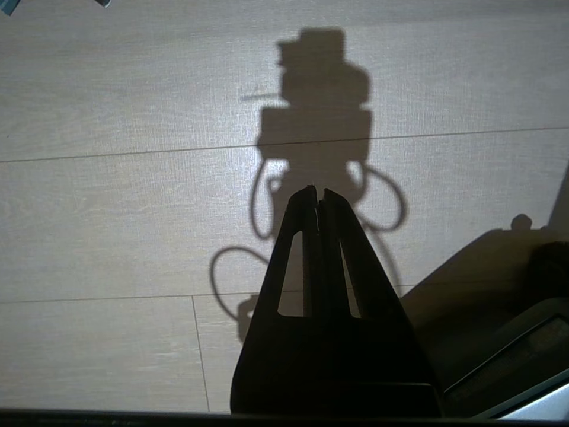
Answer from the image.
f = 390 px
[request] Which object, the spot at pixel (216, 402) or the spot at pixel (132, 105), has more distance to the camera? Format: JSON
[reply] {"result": "spot at pixel (216, 402)"}
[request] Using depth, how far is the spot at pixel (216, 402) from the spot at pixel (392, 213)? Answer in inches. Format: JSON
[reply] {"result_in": 15.1}
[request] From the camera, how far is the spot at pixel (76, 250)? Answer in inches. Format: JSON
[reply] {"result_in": 20.5}
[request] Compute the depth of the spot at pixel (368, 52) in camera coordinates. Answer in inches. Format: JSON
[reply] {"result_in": 17.5}
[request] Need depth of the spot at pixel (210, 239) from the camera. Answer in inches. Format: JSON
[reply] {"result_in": 20.1}
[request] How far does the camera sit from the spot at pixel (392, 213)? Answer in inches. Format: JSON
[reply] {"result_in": 19.5}
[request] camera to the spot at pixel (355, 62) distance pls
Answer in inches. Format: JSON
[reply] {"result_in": 17.6}
